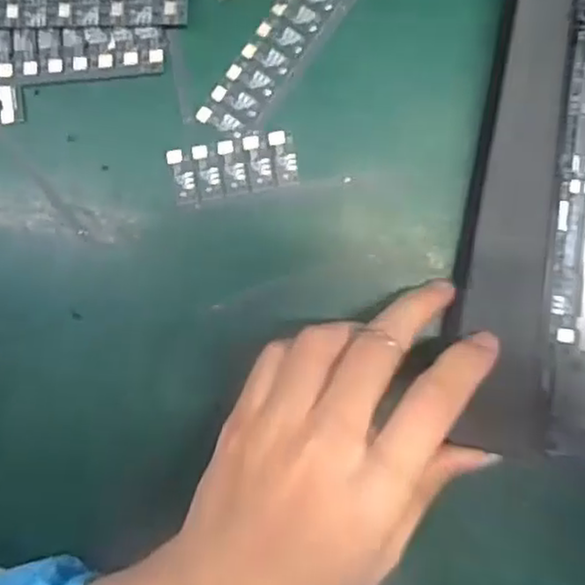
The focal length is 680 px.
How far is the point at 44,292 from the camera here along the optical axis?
1.063ft

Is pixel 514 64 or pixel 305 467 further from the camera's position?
pixel 514 64

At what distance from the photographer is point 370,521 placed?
253 millimetres

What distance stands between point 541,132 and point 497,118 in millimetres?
19

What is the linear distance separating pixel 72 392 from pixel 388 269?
0.528 feet

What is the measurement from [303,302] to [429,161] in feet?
0.284

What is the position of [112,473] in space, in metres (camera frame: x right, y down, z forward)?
(-0.085, 0.085, 0.323)

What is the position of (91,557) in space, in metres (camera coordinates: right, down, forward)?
(-0.095, 0.124, 0.323)

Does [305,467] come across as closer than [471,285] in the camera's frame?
Yes

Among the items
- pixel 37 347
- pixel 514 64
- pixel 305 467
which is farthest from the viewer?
pixel 37 347

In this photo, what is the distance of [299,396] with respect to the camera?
27.3cm

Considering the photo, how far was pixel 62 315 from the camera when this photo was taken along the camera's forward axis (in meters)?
0.324

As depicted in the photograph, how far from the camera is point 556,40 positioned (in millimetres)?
289

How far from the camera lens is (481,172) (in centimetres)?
30.6

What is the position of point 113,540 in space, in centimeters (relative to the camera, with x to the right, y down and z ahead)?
(-8.4, 11.6, 32.2)

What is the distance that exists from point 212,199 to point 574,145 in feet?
0.529

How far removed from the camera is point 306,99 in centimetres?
31.6

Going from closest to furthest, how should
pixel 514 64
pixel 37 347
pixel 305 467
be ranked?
pixel 305 467 < pixel 514 64 < pixel 37 347

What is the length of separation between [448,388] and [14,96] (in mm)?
241

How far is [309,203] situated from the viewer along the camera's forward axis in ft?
1.044

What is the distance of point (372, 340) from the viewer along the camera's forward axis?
278mm

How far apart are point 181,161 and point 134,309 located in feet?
0.242
